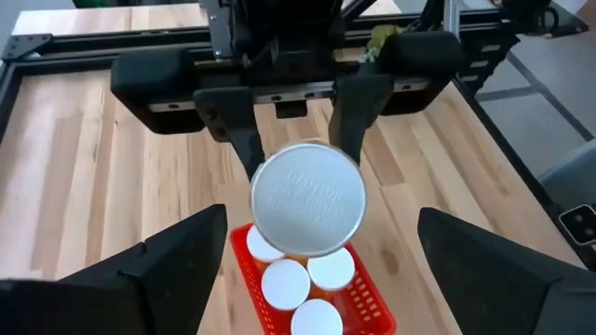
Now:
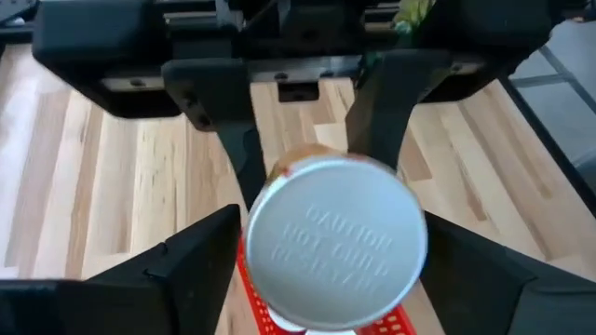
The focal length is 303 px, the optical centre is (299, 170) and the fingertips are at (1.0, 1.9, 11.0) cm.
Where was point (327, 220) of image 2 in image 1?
[301, 181]
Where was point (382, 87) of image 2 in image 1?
[345, 101]
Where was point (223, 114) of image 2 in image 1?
[235, 124]
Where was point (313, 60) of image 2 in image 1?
[298, 85]
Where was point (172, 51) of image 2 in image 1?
[200, 84]
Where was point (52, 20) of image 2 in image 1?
[125, 65]
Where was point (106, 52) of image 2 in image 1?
[156, 85]
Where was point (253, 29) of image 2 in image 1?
[255, 66]
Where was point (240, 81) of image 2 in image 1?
[247, 101]
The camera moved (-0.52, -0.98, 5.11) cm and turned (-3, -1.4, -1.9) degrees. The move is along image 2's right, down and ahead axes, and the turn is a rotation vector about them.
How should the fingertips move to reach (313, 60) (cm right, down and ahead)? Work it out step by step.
In image 1: (298, 85)
Lens distortion: small
Without the rotation = (298, 85) rotated by (3, 1.4, 1.9) degrees = (309, 68)
Shift in y = 68 - 60 = 8 px, too small to triangulate
Estimated depth ≈ 12.7 cm
Right of the camera = (x - centre x) · depth / focal length = (313 - 299) · 12.7 / 303 = 0.6 cm
Down from the camera = (y - centre y) · depth / focal length = (60 - 170) · 12.7 / 303 = -4.6 cm
Offset = (right, down, depth) - fingertips = (0.6, -4.6, 12.7) - (1.0, 1.9, 11.0) = (-0.4, -6.5, 1.7) cm
If I closed now, would that point be between the fingertips? no
